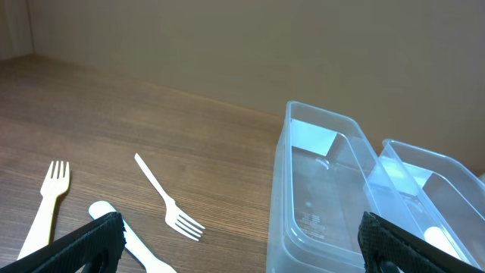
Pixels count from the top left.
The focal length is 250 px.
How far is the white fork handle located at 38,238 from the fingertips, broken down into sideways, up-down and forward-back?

19.4 centimetres to the left, 11.5 centimetres down, 9.4 centimetres forward

